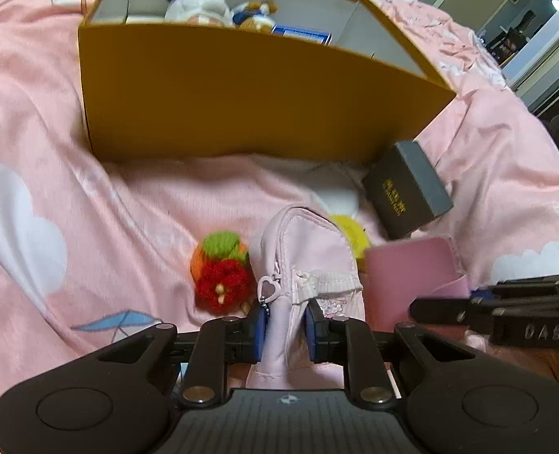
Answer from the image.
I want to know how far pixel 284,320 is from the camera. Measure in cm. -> The camera is 12.9 cm from pixel 284,320.
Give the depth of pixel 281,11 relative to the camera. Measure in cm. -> About 31.0 cm from the camera.
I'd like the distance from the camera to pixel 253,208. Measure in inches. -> It's about 9.1 in away.
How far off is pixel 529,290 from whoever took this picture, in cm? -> It's roughly 15.4 cm from the lens.
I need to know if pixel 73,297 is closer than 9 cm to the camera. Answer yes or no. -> No
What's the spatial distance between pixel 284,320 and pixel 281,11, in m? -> Somewhere around 0.361 m.
